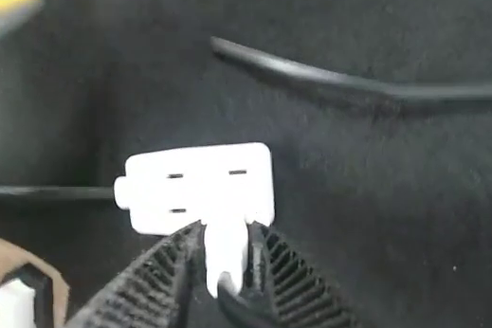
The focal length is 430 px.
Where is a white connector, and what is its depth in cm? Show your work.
Position in the image: (219, 185)
Edge pixels: (132, 226), (273, 216)
Size in the image = √((273 − 132)² + (226 − 216)²) = 141 px
Real size ≈ 5.1 cm
Distance from the camera = focal length × real size / size in the image = 430 × 5.1 / 141 = 15.6 cm
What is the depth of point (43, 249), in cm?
17.7
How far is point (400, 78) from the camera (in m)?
0.14
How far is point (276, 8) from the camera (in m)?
0.15
